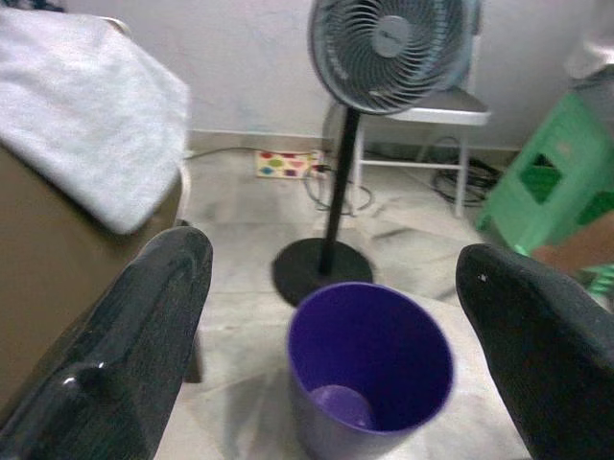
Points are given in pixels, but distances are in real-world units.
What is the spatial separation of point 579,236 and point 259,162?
40.33 inches

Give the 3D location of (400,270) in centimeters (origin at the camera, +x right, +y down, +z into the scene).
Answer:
(26.2, 12.0, 114.5)

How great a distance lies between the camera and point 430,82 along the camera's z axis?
0.673 m

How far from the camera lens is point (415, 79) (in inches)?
26.35

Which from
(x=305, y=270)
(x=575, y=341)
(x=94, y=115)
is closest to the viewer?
(x=575, y=341)

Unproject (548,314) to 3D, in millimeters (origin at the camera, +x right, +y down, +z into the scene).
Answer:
(41, 15, 67)

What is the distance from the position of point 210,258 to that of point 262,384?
815 millimetres

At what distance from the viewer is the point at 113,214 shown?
0.263m

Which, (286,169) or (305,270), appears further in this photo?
(286,169)

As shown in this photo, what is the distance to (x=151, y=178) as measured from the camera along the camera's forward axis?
0.981 ft

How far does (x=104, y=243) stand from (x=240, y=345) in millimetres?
668

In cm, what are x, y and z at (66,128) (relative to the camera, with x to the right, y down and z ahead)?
(-15.0, -6.2, 23.8)

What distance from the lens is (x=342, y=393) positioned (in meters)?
0.835

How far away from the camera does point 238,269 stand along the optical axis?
3.456ft

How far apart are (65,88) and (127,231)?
0.098 metres

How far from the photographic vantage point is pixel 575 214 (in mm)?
1011

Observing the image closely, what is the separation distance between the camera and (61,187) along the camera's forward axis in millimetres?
233

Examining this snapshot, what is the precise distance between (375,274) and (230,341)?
1.465 ft

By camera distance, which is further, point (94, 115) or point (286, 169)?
point (286, 169)

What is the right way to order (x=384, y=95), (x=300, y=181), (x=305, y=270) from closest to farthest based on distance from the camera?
(x=384, y=95)
(x=305, y=270)
(x=300, y=181)

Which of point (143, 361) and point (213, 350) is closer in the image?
point (143, 361)

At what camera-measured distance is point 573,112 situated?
1009 millimetres

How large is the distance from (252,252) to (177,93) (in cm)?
77.2
